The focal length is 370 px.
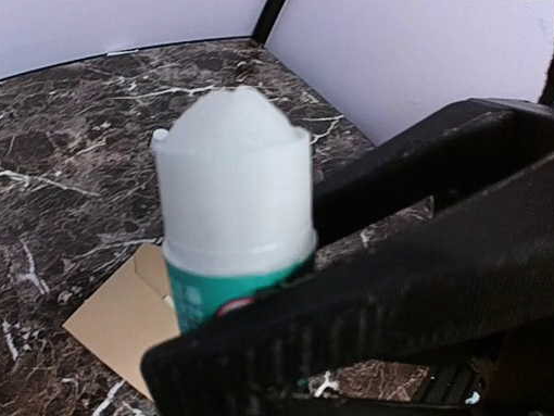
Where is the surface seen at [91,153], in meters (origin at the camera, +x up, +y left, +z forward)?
(0.071, 0.233, 0.430)

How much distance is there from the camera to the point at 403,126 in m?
0.741

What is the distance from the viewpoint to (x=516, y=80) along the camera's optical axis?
1.810 feet

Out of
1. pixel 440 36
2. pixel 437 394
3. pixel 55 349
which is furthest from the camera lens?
pixel 440 36

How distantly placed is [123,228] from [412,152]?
1.217 ft

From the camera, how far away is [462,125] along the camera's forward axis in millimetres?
73

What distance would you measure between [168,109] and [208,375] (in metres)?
0.547

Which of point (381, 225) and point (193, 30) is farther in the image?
point (193, 30)

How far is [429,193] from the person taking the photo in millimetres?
77

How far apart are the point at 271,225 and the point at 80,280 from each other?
0.349m

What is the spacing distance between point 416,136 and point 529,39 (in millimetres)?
658

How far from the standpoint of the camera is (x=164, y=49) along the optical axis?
64.4 centimetres

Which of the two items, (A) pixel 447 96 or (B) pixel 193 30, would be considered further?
(B) pixel 193 30

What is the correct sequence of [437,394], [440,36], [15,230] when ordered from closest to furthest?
[15,230] < [437,394] < [440,36]

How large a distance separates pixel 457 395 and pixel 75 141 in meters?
0.616

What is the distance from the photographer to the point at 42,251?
0.328m

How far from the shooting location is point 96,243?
0.361 m

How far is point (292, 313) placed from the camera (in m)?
0.042

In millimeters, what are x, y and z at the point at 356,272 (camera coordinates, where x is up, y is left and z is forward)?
(-8, -10, 43)

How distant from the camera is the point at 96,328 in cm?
30.6

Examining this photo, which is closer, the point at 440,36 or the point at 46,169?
the point at 46,169

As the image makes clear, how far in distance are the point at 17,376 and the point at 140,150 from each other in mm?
317

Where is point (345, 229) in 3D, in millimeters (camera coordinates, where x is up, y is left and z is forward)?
(-4, -14, 76)
